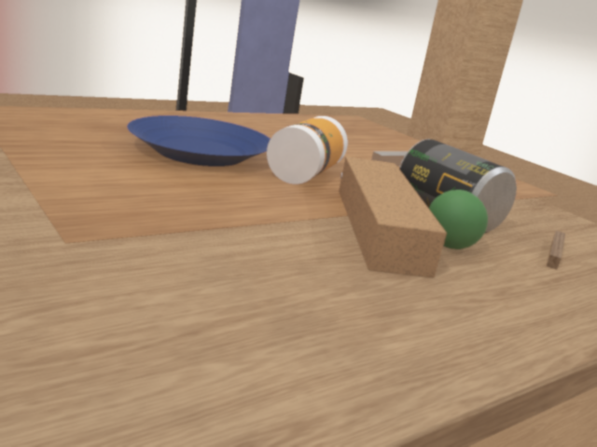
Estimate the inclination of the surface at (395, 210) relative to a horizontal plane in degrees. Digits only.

0

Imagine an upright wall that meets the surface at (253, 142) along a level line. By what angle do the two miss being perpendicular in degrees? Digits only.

34

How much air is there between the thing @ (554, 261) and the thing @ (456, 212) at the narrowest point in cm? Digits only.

6.6

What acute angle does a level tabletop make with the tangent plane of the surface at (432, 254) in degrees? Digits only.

90

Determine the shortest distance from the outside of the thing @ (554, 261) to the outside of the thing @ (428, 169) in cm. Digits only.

5.1

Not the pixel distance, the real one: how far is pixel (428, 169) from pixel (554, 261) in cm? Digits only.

15.6

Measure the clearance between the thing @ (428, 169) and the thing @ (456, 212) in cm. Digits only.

0.6

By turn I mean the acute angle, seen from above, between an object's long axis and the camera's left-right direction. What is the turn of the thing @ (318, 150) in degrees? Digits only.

68

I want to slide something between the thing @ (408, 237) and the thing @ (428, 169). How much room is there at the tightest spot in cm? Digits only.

0.3

